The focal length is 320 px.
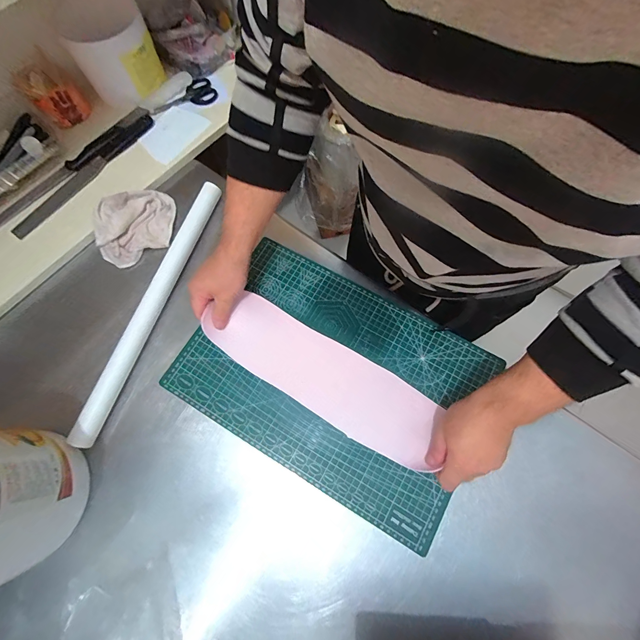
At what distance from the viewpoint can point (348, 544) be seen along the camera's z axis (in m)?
0.42

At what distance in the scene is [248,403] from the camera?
0.48 meters

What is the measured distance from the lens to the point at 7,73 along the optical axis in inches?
22.74

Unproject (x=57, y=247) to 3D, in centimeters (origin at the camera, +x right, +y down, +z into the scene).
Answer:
(-45.3, -12.5, 54.7)

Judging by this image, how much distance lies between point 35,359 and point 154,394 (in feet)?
0.85

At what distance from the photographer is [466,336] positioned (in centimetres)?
70.1

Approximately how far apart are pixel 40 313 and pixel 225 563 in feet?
1.68

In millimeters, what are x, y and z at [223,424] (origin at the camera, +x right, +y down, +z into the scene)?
(-143, 155, 468)

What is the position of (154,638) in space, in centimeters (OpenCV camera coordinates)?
(-19.4, 37.2, 37.0)

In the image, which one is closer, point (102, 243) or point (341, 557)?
point (341, 557)

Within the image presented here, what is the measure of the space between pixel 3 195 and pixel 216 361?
19.79 inches

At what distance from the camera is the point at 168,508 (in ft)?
1.44

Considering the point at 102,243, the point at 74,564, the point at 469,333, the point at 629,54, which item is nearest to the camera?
the point at 629,54

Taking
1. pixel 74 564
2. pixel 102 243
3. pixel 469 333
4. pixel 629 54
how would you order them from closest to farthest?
pixel 629 54, pixel 74 564, pixel 102 243, pixel 469 333

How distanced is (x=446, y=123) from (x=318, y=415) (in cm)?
38.6

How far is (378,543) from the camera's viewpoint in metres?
0.42

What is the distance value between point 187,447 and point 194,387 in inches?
3.43

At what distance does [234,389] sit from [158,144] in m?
0.50

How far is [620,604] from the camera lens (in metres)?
0.41

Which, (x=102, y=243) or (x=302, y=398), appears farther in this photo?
(x=102, y=243)

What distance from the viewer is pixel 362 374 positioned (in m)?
0.49

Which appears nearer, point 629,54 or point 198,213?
point 629,54

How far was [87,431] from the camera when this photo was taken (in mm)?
444
